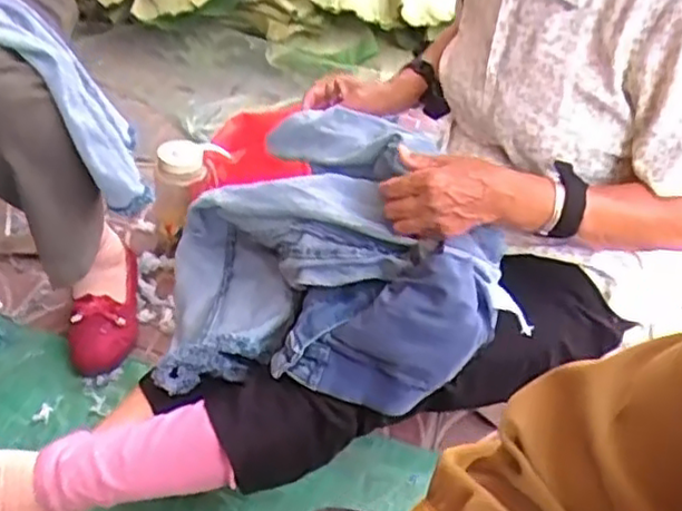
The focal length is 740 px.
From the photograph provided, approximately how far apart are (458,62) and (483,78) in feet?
0.212

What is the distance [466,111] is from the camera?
2.686 ft

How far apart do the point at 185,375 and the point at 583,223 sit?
42.7 cm

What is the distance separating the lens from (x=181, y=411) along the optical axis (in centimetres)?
75.0

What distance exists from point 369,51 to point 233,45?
27.4cm

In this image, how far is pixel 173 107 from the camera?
57.30 inches

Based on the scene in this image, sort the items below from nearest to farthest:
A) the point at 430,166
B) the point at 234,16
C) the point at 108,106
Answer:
the point at 430,166 < the point at 108,106 < the point at 234,16

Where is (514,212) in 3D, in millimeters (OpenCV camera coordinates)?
(165, -41, 709)

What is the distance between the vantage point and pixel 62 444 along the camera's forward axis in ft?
2.322

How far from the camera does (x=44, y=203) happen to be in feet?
2.655

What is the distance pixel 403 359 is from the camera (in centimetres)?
69.3

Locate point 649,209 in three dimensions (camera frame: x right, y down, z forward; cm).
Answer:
(29.2, -4.3, 70.4)

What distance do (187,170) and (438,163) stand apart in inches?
18.02

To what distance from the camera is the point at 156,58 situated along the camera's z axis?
1540 mm

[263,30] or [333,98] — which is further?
[263,30]

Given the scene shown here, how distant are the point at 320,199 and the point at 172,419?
0.267 m

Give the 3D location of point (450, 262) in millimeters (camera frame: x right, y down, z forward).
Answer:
(98, 6, 664)

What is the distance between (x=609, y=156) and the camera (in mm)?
747

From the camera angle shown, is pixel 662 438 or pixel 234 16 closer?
pixel 662 438

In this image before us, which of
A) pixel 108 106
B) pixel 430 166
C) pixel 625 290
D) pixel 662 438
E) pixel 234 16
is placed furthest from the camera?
pixel 234 16

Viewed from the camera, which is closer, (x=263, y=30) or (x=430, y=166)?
(x=430, y=166)

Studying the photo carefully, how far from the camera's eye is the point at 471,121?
32.39 inches

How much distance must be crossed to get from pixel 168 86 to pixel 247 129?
41.0 cm
